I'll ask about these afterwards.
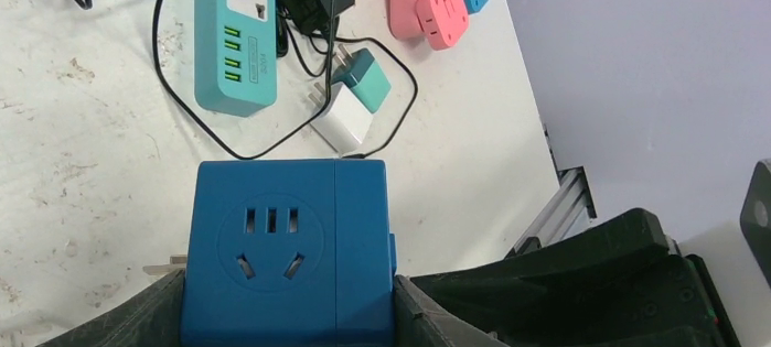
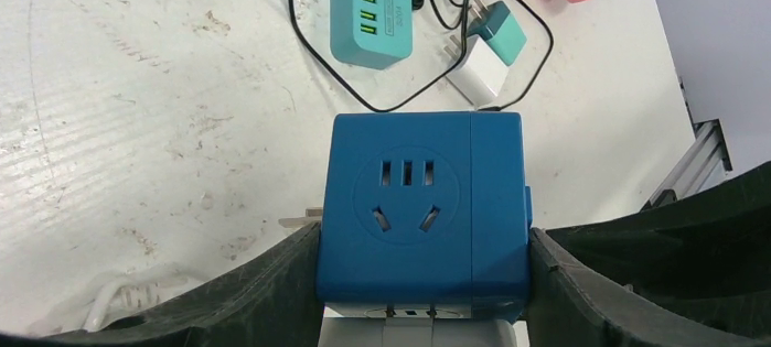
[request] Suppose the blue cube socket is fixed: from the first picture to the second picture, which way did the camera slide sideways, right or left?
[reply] left
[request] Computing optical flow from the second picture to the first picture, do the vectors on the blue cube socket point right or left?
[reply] left
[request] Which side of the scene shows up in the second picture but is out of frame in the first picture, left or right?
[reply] left
